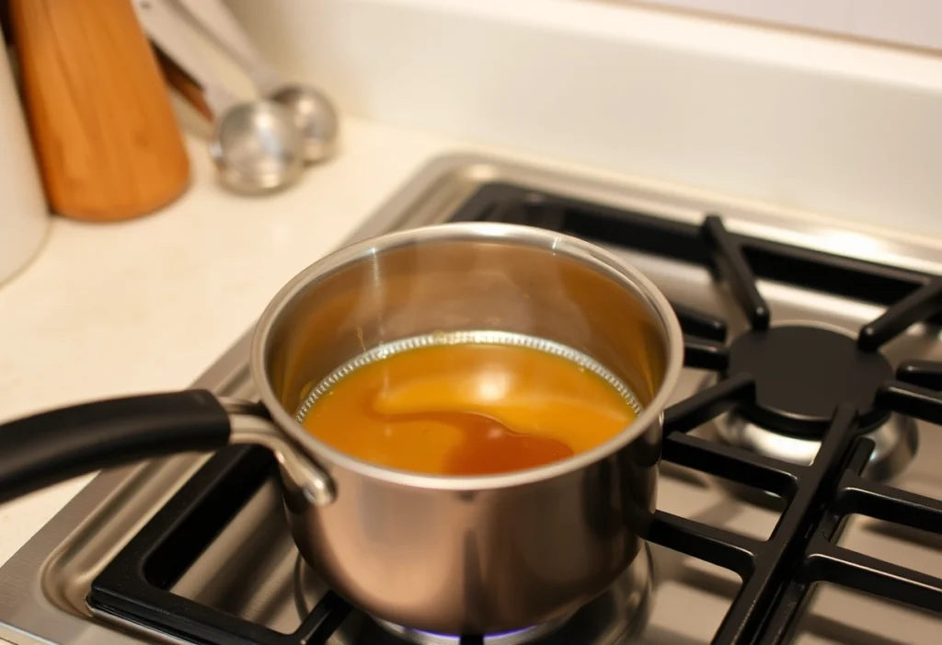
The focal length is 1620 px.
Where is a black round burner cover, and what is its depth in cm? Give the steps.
Location: (808, 378)
Opposite edges: (729, 367), (892, 376)
Span in the image = sqrt((892 - 729)^2 + (376 - 367)^2) = 163 px
True span ≈ 7.3 cm
Distance = focal length * true span / span in the image = 1620 * 7.3 / 163 = 72.6 cm
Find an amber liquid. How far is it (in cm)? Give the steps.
Location: (467, 408)
Opposite edges: (304, 420), (631, 408)
Span in the image = sqrt((631 - 304)^2 + (420 - 408)^2) = 327 px
True span ≈ 13.4 cm
Distance = focal length * true span / span in the image = 1620 * 13.4 / 327 = 66.4 cm
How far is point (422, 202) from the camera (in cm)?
85.6
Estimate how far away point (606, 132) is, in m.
0.873
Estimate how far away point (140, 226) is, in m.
0.856
